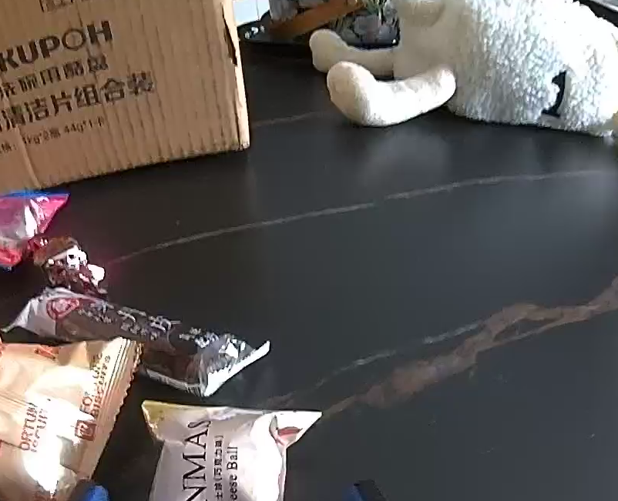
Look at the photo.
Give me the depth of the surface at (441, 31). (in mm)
314 mm

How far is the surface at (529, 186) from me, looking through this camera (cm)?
26 cm

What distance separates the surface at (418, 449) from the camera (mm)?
133 mm

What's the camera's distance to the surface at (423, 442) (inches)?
5 in

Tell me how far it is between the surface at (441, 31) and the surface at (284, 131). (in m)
0.14 m

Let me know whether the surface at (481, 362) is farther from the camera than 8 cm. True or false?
true

